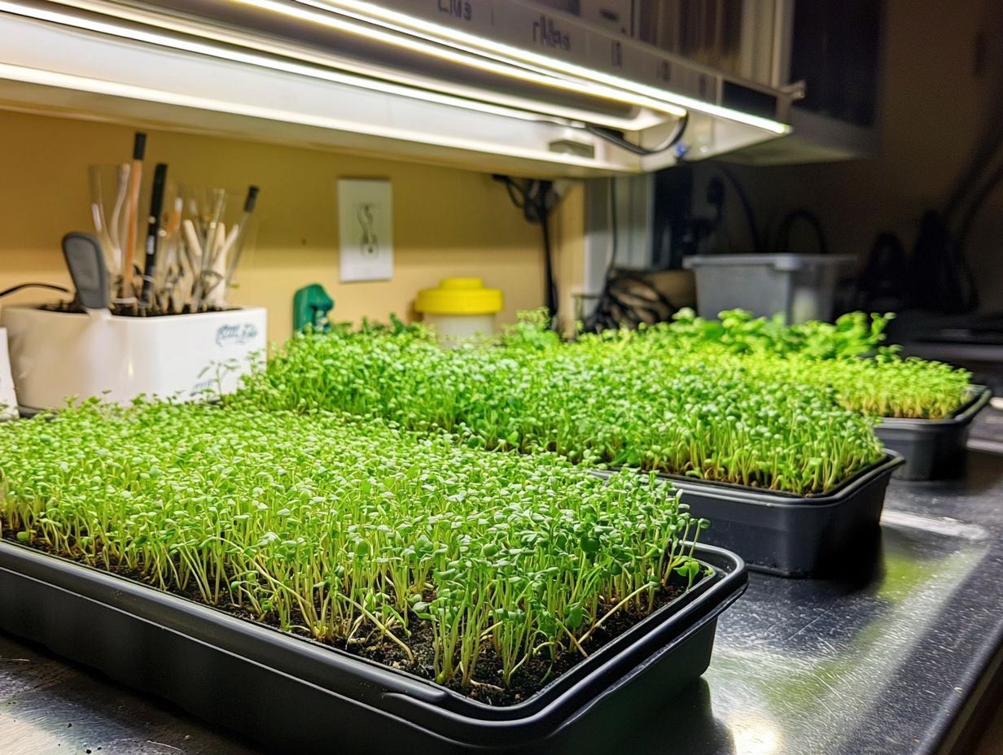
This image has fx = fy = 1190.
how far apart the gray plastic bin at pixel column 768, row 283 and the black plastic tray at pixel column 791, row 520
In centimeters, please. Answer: Approximately 73.8 centimeters.
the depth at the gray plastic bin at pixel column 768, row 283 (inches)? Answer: I'd estimate 63.6 inches.
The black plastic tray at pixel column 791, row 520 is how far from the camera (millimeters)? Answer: Approximately 930 millimeters.
